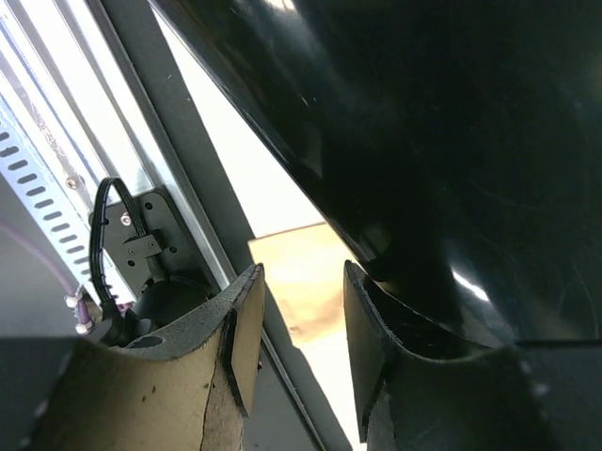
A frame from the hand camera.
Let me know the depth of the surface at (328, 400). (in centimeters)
37.1
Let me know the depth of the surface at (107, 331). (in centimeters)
20.5
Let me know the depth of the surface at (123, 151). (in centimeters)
27.4
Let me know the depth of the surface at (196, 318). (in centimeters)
9.1
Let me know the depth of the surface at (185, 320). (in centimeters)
8.9
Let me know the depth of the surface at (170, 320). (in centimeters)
26.2
